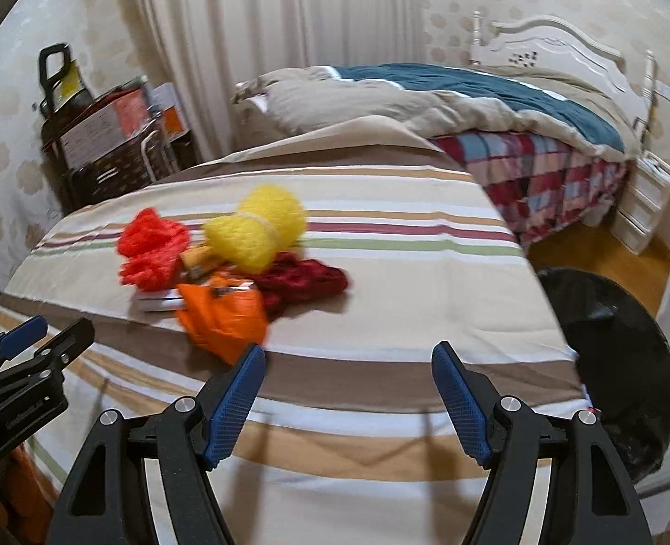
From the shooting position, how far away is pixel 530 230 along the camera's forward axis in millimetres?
696

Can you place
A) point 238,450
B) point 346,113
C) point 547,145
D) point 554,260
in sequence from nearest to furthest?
point 238,450, point 346,113, point 547,145, point 554,260

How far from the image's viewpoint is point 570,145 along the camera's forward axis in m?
0.57

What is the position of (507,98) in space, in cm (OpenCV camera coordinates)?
(40.3, -41.7, 49.8)

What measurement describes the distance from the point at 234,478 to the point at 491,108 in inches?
24.96

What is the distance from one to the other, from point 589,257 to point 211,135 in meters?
2.35

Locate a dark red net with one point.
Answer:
[302, 281]

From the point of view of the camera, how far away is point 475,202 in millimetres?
251

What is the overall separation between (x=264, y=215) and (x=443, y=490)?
0.19 meters

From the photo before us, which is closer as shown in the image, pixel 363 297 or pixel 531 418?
pixel 531 418

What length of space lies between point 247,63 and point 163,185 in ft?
5.38

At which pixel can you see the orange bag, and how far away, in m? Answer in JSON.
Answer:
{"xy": [223, 319], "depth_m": 0.134}

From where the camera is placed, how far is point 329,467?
10.9cm

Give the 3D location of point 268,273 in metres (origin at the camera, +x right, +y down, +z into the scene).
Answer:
(-0.042, 0.001, 0.175)

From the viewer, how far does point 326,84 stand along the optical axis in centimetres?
59.2

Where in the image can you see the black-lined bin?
(618, 346)

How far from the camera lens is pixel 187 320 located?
0.15 metres

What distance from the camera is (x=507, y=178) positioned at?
1.741 ft

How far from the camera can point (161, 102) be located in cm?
119.7
